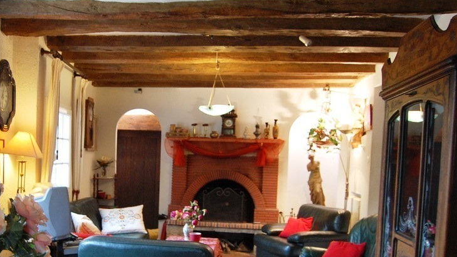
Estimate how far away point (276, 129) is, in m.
7.549
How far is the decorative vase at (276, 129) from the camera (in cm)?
759.7
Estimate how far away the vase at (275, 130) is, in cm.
759.7
